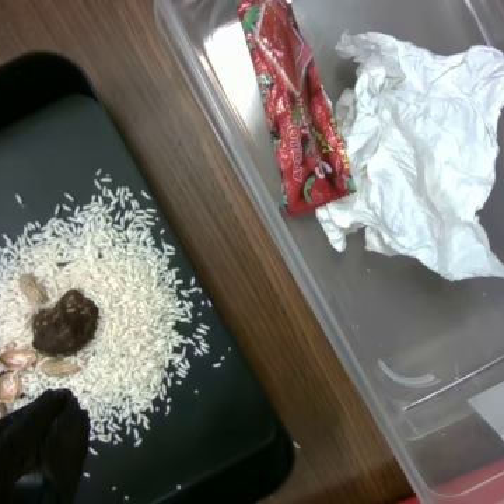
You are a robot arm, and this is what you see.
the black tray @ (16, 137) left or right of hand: Left
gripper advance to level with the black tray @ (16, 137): 200 mm
